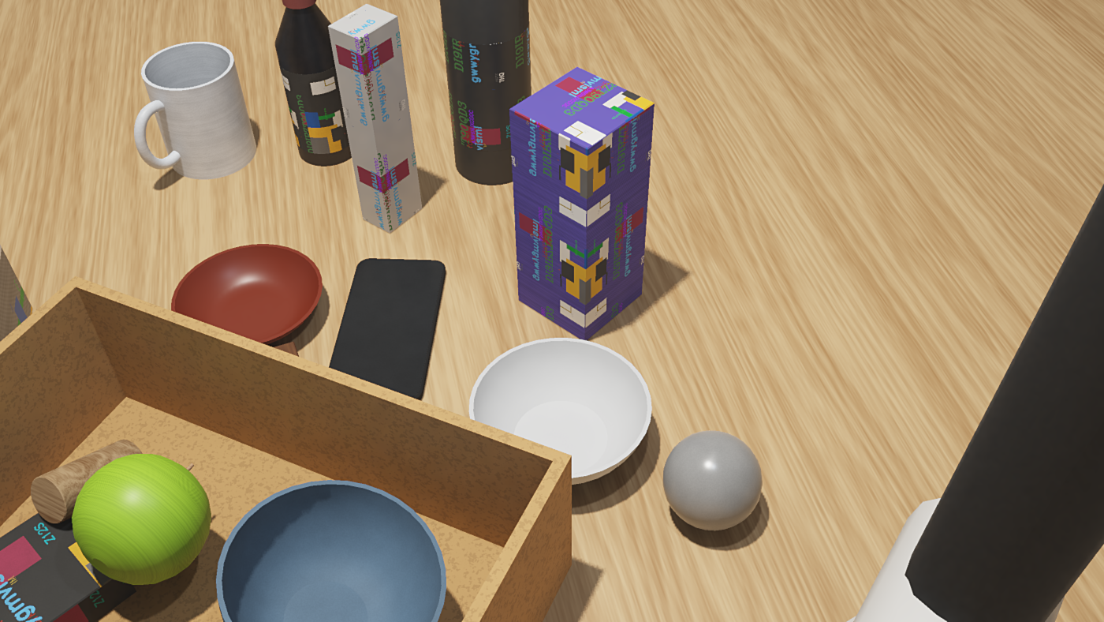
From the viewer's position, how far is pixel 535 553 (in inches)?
23.95

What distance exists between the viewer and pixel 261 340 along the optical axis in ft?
2.681

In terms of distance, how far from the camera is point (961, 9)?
3.991 feet

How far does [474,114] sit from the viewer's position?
0.940 meters

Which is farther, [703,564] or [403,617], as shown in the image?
[703,564]

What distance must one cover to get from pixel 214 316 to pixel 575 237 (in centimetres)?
31.5

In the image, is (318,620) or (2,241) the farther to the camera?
(2,241)

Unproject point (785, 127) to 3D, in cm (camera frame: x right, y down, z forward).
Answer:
(23.4, -18.4, 105.5)

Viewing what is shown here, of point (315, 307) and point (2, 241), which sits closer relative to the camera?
point (315, 307)

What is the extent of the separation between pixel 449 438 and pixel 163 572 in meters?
0.191

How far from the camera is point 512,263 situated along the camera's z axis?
916 millimetres

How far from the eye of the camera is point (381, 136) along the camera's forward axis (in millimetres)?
878

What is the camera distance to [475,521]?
0.703m

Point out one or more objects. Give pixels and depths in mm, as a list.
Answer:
- box [377,114]: 862 mm

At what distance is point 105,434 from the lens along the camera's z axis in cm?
78.3

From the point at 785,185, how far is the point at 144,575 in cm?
64.7

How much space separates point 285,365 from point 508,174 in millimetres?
377

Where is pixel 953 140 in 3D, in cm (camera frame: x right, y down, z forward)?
(39.6, -16.8, 103.6)
